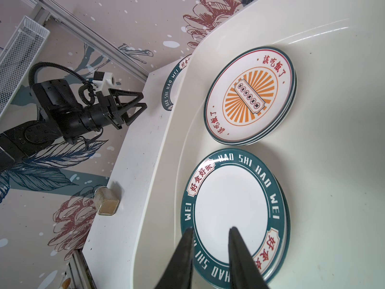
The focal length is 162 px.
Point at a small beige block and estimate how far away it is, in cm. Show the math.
Position in the image: (106, 204)
Endpoints: (93, 198), (118, 205)
Size in pixels = sqrt((118 - 93)^2 + (205 - 198)^2) = 26 px
Physical size ≈ 8.3 cm
Depth = focal length * physical size / size in pixels = 162 * 8.3 / 26 = 51.7 cm
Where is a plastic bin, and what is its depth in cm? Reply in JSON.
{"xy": [356, 149], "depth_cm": 19.1}
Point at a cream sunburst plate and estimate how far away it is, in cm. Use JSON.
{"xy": [250, 96], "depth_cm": 29.8}
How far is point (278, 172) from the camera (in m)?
0.239
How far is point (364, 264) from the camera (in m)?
0.160
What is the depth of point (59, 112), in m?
0.379
